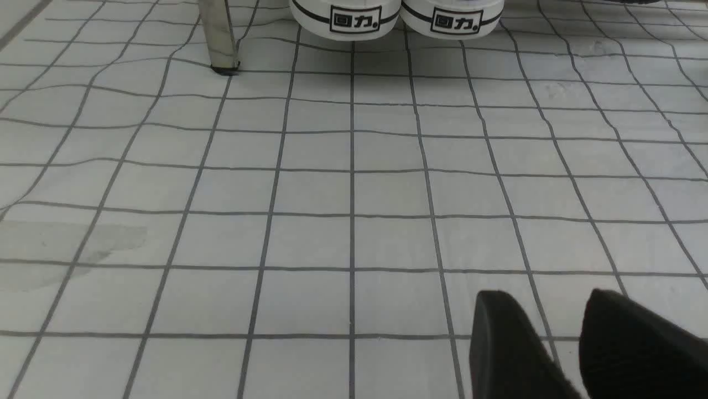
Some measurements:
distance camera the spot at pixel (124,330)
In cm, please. Looks like 23 centimeters.
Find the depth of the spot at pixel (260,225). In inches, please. Around 11 inches.
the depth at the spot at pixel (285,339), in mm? It's roughly 233 millimeters from the lens.
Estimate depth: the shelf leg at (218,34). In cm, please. I'd say 38 centimeters.
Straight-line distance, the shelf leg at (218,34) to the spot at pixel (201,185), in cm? The distance is about 14 centimeters.
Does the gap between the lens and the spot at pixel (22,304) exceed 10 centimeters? yes
